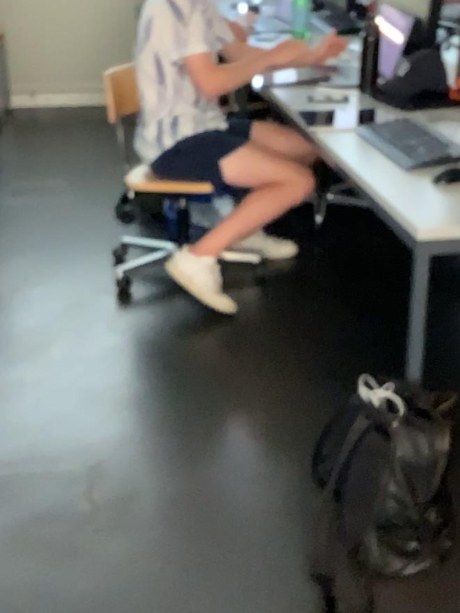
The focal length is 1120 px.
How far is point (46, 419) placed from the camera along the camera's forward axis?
3.21 meters

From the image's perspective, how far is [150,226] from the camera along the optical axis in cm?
414

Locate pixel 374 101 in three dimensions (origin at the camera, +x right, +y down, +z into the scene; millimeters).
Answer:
(497, -706, 3871)

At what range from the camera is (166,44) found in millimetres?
3845

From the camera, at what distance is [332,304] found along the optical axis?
13.1 feet

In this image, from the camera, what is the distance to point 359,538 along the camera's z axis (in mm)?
2484

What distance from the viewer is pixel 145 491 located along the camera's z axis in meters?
2.86

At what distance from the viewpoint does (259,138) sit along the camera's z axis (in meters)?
4.05

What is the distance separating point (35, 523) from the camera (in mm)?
2726

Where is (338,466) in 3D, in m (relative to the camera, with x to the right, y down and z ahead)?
(0.25, 0.36, 2.57)

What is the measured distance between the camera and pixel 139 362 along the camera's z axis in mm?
3561

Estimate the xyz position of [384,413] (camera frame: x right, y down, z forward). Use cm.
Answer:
(34, 24, 248)
